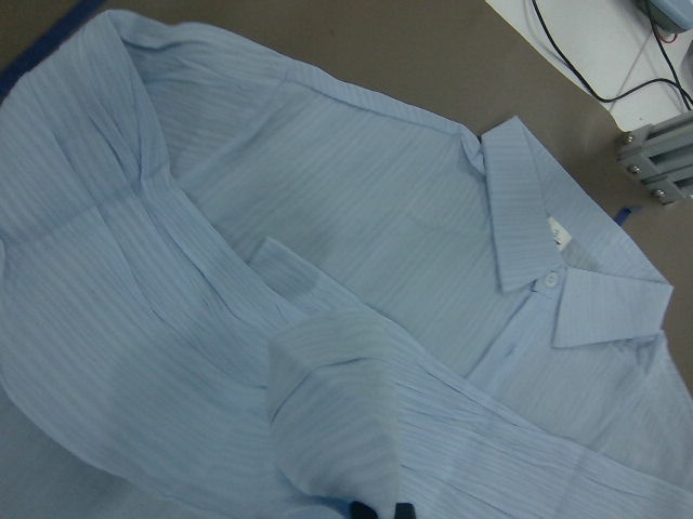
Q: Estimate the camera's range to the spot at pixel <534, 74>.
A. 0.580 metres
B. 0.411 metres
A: B
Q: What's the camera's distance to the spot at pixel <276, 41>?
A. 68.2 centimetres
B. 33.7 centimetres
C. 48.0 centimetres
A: B
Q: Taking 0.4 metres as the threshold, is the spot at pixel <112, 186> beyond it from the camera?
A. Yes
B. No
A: B
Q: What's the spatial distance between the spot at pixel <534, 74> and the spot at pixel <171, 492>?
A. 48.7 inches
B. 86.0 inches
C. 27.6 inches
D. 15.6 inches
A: D
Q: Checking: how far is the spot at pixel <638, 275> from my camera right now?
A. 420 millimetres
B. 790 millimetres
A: A
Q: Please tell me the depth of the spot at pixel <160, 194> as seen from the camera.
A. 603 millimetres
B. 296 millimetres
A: B
